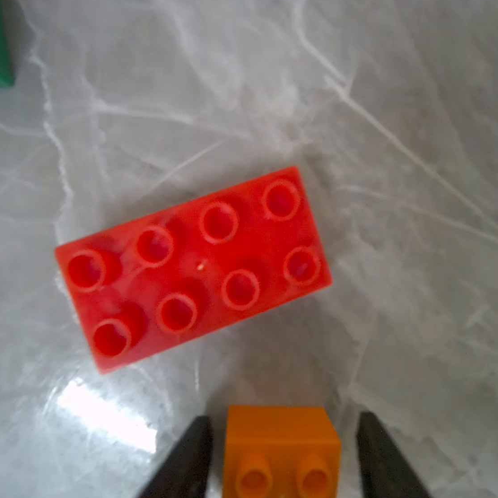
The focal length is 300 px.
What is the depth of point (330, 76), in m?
0.099
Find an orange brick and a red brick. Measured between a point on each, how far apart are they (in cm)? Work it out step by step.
Orange brick: pixel (282, 469), depth ≈ 8.1 cm
Red brick: pixel (193, 268), depth ≈ 7.7 cm
Offset in the image plane ≈ 5.5 cm
Depth offset = 8.1 - 7.7 = 0.4 cm
Straight-line distance = √(offset in the image plane² + depth offset²) = √(5.5² + 0.4²) = 5.5 cm
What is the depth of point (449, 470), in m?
0.109
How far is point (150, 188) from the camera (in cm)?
9.3
